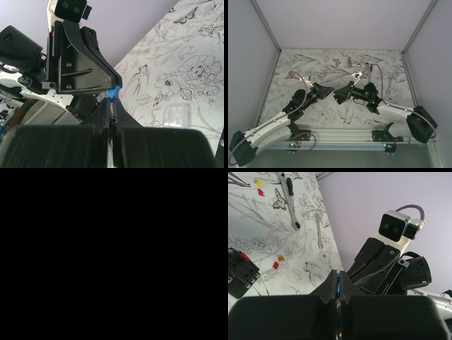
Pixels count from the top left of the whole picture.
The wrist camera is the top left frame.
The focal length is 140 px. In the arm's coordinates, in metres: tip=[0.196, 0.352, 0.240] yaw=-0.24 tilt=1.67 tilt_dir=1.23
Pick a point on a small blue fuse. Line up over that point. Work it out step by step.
Small blue fuse: at (113, 93)
Spot straight below the gripper: (192, 159)
Gap right in the picture ≈ 0.015 m (measured parallel to the ground, though from here the point appears left of the landing spot)
Gap up in the picture ≈ -0.001 m
Picture right, in the arm's axes = (cos(yaw), sin(yaw)) = (cos(-0.24), sin(-0.24)) = (0.971, -0.238)
Picture up, in the arm's axes = (-sin(yaw), cos(yaw)) = (0.238, 0.971)
Move = gap right × picture right + gap up × picture up = 0.015 × (0.971, -0.238) + (-0.001) × (0.238, 0.971) = (0.014, -0.005) m
Goal = tip + move = (0.196, 0.352) + (0.014, -0.005) = (0.210, 0.347) m
Distance to move = √(0.014² + (-0.005)²) = 0.015 m
Lined up before moving (within 0.02 m)? 0.015 < 0.02, so yes
